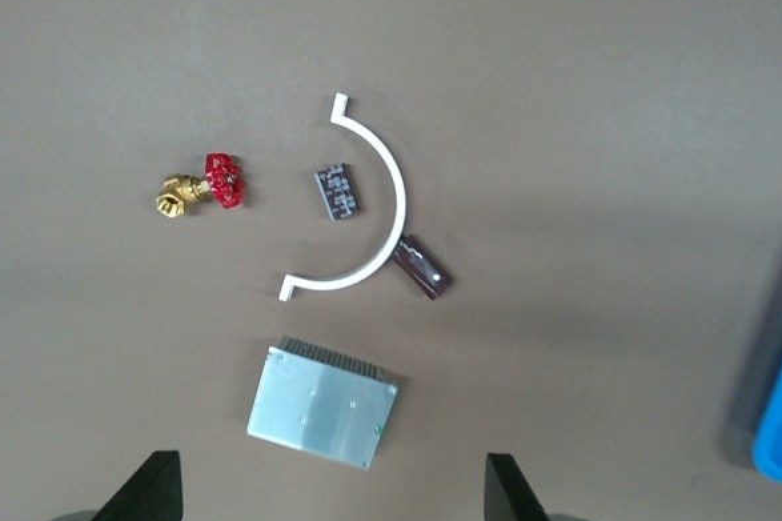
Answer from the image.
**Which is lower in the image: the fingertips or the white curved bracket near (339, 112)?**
The fingertips.

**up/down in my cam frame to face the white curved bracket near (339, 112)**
Up.

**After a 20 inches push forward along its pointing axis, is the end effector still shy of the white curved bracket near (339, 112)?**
Nope

